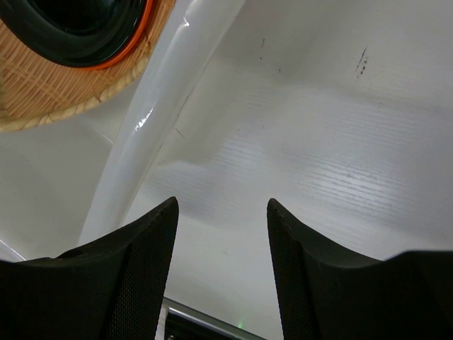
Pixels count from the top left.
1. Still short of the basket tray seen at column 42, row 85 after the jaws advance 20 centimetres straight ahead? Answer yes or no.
No.
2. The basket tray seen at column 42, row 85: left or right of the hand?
Hmm, left.
